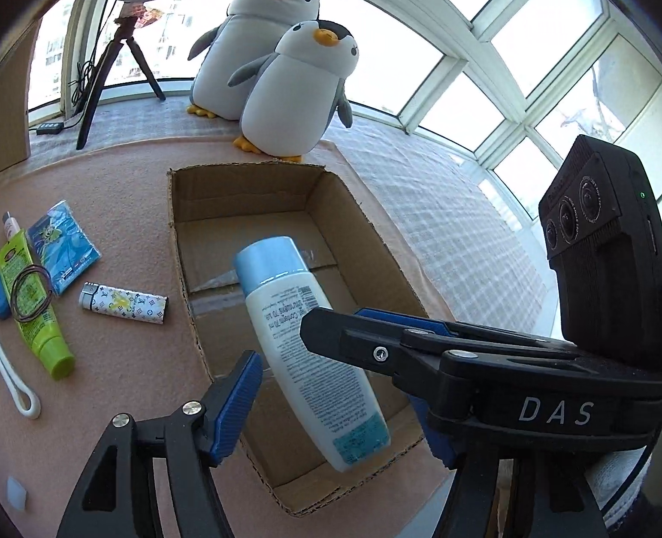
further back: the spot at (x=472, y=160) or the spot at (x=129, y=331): the spot at (x=472, y=160)
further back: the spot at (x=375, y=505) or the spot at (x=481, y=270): the spot at (x=481, y=270)
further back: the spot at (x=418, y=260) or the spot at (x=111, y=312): the spot at (x=418, y=260)
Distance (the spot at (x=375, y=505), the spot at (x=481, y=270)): 17.6 inches
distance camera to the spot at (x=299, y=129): 12.2 inches
